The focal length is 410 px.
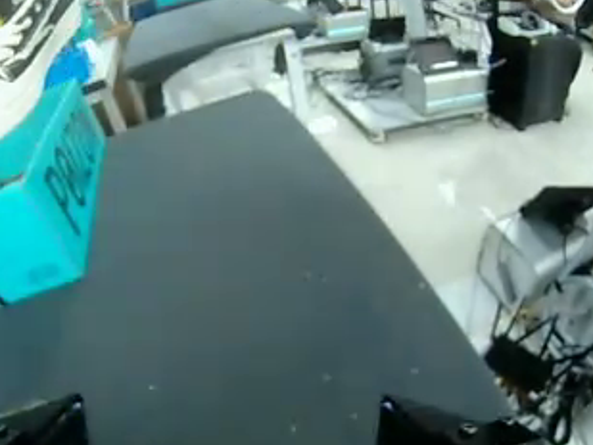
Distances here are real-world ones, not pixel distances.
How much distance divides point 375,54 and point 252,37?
115.4 cm

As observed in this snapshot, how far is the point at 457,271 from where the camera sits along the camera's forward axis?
52.19 inches

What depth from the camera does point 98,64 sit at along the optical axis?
1.465m

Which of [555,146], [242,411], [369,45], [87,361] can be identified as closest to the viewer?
[242,411]

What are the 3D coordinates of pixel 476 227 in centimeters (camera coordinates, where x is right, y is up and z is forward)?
(70.5, -0.5, 147.5)

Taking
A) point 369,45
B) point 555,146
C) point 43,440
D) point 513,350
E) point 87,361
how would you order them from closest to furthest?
point 43,440 → point 87,361 → point 513,350 → point 555,146 → point 369,45

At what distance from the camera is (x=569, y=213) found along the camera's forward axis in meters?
0.967

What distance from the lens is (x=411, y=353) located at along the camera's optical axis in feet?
1.122

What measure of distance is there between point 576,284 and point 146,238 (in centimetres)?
95.2

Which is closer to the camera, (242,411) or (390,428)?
(390,428)

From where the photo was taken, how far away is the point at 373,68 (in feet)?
7.409

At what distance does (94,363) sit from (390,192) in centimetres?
147.7

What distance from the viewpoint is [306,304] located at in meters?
0.398

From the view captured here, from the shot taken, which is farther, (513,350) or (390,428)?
(513,350)

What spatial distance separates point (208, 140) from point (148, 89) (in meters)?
0.819

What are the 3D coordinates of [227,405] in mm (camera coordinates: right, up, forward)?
(-56, -158, 322)

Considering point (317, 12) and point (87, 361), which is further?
point (317, 12)

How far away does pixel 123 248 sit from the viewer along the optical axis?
19.62 inches

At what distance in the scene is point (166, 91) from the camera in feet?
4.481

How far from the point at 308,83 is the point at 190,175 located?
2.253 metres

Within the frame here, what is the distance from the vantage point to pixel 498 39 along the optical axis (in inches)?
71.12

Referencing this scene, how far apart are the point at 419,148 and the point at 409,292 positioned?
65.00 inches

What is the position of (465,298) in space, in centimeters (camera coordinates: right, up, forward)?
(51.8, -21.5, 114.3)
